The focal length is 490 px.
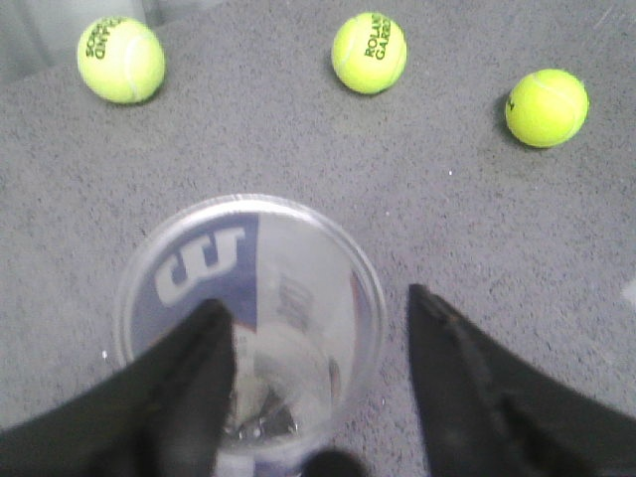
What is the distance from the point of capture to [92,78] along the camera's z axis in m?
0.385

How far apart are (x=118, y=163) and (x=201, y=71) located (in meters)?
0.118

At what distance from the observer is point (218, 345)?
0.107 meters

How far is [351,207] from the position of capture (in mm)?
398

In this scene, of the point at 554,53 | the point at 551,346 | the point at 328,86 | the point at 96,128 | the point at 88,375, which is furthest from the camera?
the point at 554,53

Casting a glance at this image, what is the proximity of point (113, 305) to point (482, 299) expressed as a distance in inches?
10.55

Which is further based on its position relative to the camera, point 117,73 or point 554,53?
point 554,53

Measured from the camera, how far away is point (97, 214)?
1.226 feet

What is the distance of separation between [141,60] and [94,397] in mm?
357

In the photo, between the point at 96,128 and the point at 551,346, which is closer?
the point at 551,346

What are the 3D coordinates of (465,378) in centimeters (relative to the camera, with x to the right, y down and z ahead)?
(2.7, 2.9, 8.9)

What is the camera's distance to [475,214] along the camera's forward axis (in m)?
0.406

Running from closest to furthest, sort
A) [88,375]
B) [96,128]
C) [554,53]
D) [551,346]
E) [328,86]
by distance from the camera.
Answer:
[88,375]
[551,346]
[96,128]
[328,86]
[554,53]

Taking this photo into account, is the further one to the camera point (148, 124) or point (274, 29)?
point (274, 29)

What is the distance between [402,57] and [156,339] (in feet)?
1.055

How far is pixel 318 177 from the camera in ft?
1.341

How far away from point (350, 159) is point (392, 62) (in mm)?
90

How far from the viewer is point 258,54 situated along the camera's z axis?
1.531 ft

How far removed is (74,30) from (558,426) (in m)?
0.496

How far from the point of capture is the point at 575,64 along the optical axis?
50.7cm

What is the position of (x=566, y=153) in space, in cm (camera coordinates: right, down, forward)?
(22.6, -5.7, 44.8)

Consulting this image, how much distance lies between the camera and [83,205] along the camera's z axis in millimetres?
375

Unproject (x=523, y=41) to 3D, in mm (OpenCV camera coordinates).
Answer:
(214, -184, 515)
